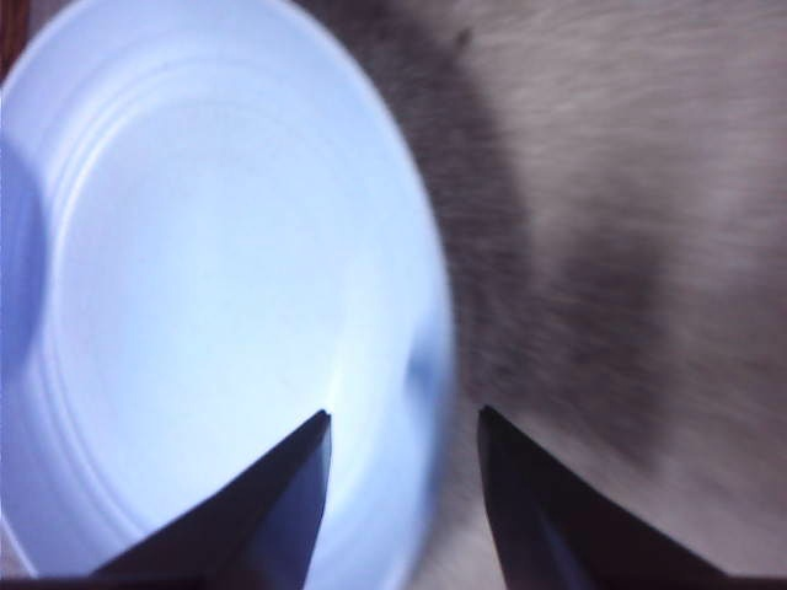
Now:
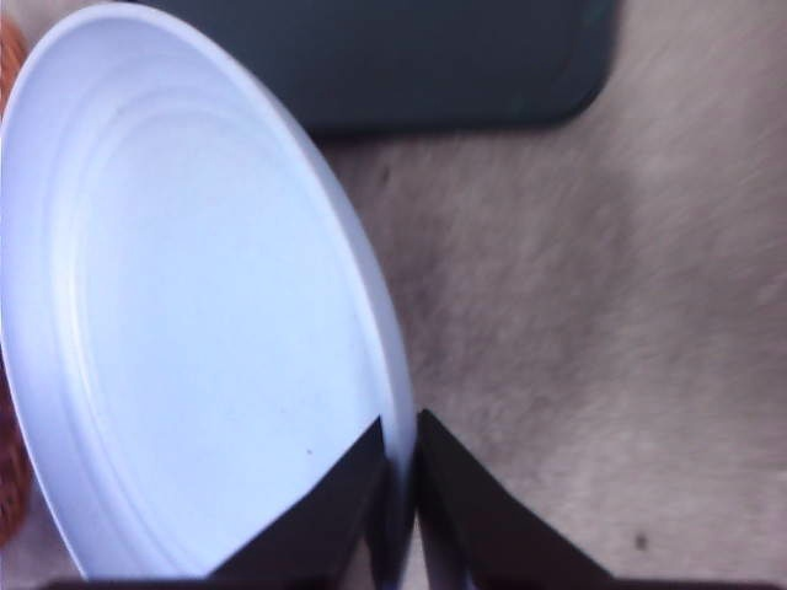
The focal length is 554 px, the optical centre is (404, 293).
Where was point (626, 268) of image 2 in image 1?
out of view
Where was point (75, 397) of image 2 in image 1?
out of view
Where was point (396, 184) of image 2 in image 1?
[487, 51]
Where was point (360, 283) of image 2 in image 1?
moved
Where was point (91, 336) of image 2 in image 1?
out of view
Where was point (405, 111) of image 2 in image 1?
out of view
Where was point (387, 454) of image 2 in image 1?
on the gripper
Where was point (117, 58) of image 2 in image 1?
out of view
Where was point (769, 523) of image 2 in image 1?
out of view
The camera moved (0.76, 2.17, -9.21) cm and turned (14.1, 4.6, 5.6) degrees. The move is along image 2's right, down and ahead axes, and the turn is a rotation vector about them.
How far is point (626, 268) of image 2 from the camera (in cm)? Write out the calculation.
In image 1: out of view, so can't triangulate
Estimated depth ~ 19.4 cm
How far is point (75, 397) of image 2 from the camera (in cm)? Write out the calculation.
In image 1: out of view, so can't triangulate
Estimated depth ~ 22.1 cm
